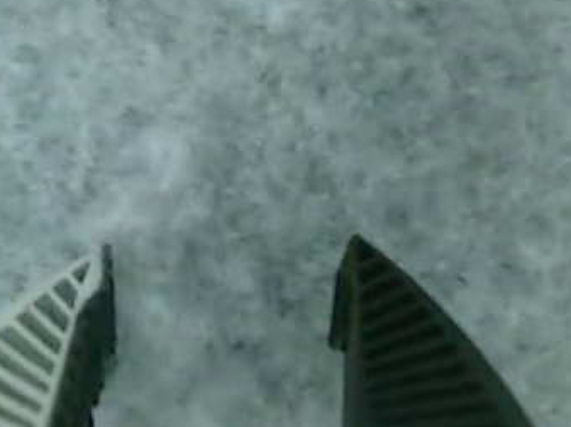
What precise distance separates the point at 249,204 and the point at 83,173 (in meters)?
0.031

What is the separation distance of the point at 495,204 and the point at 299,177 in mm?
40

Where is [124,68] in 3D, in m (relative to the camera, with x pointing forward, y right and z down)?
(0.133, -0.028, -0.026)

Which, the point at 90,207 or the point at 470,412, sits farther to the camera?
the point at 90,207

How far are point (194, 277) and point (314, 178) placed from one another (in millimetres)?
29

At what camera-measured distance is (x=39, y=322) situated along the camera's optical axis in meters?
0.106

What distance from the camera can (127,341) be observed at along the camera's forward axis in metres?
0.141

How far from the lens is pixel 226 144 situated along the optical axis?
140 mm

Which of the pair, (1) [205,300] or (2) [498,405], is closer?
(2) [498,405]

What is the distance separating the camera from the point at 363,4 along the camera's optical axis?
14.4 centimetres

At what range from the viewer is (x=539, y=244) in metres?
0.160

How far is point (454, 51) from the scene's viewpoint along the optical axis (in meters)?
0.150

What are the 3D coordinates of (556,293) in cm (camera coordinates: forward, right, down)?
(16.2, 5.3, 1.6)

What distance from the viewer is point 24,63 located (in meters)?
0.128

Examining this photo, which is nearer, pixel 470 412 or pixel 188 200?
pixel 470 412

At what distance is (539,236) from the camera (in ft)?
0.524

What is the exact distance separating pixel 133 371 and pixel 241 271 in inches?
1.08

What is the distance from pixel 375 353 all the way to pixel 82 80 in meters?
0.068

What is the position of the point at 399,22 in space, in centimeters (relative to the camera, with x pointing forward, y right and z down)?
(14.6, 2.1, -3.6)

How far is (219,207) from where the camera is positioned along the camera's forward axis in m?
0.142
